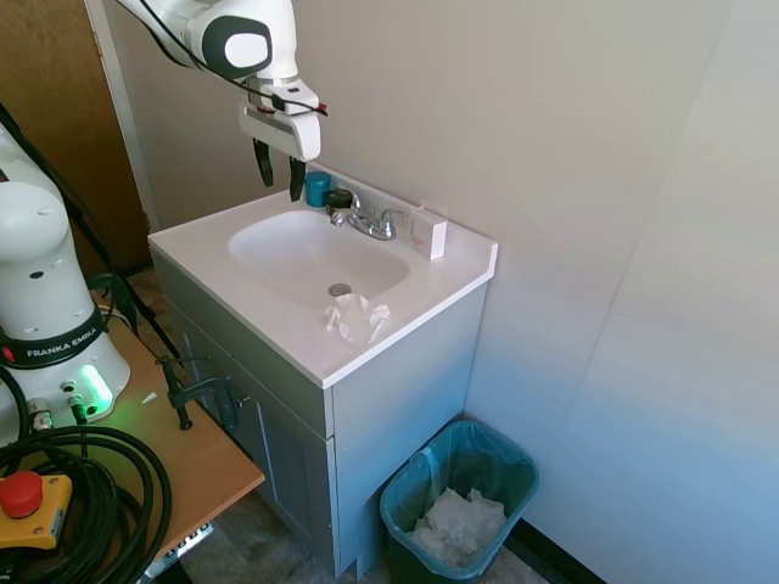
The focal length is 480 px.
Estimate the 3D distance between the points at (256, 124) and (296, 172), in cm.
11.5
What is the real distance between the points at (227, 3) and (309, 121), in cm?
19.7
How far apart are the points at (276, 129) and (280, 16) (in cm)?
17.5
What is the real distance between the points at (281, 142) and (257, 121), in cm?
7.3
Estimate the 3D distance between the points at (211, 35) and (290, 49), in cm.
13.8
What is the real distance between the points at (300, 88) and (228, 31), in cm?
15.1
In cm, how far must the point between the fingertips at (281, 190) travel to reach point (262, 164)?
6.0
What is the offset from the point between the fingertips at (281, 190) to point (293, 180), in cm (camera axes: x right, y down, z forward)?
3.6, -0.5, -6.0
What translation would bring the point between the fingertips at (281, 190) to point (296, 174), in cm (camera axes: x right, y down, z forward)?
4.1, -1.5, -6.5
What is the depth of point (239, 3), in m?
0.684
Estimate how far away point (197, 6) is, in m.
0.691
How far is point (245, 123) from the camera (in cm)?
88.9
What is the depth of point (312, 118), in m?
0.792
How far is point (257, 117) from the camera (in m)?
0.859
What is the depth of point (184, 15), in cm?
69.1
